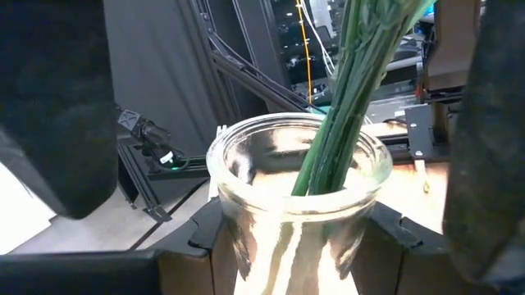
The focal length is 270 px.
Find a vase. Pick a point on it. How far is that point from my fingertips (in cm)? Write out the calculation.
Where the fingertips would meet: pixel (293, 192), depth ≈ 10.9 cm
Vase: pixel (296, 233), depth ≈ 6.7 cm
Forward = object depth − fingertip depth = 6.7 − 10.9 = -4.2 cm
Right of the fingertips ≈ -0.3 cm
Down from the fingertips ≈ 0.3 cm
Straight-line distance = √(forward² + right² + down²) = √((-4.2)² + (-0.3)² + 0.3²) = 4.2 cm
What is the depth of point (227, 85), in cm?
48.2
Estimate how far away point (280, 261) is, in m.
0.073
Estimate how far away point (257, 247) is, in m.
0.072
